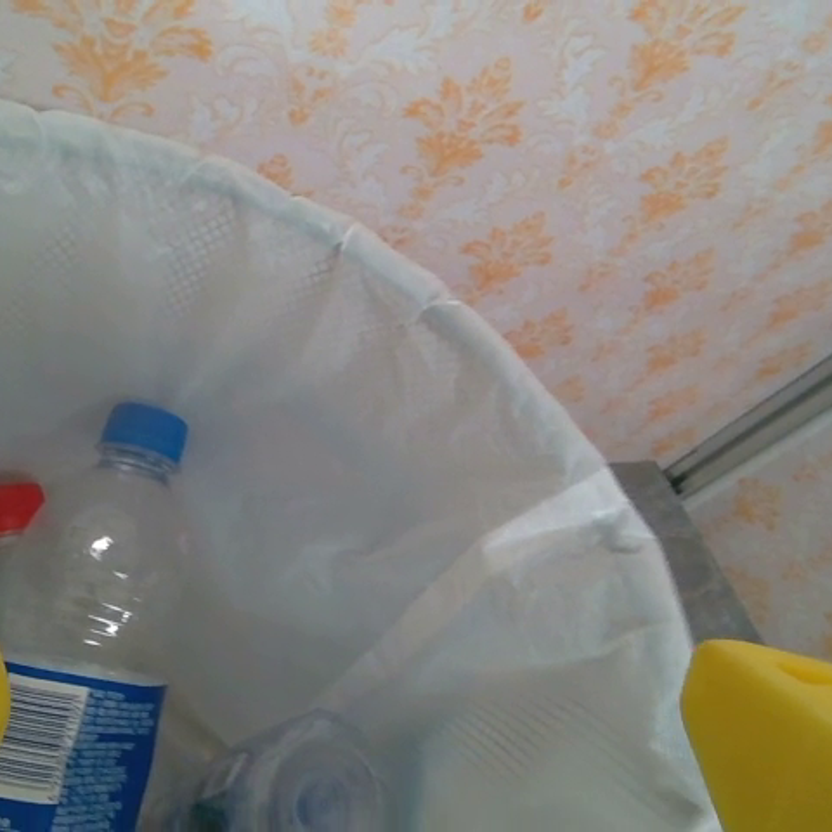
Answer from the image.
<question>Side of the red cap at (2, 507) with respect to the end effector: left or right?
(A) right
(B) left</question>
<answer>(B) left</answer>
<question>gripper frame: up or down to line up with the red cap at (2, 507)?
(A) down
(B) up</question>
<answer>(A) down</answer>
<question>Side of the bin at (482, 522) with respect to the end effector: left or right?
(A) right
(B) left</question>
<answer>(A) right</answer>
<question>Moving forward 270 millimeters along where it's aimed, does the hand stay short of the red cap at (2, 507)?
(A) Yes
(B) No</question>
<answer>(B) No</answer>
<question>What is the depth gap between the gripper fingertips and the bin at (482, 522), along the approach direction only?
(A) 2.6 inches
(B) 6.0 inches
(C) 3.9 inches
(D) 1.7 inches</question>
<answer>(C) 3.9 inches</answer>
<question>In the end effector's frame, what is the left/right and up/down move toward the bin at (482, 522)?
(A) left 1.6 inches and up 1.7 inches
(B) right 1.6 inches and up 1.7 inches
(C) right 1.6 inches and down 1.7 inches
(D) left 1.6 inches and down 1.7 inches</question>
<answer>(C) right 1.6 inches and down 1.7 inches</answer>
